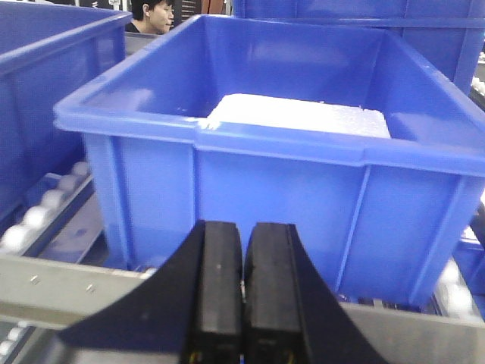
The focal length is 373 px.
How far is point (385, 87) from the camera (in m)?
0.579
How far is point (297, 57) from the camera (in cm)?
68.8
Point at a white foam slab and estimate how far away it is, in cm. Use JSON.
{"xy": [295, 117], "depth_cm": 54.1}
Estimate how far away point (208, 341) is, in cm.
7.7
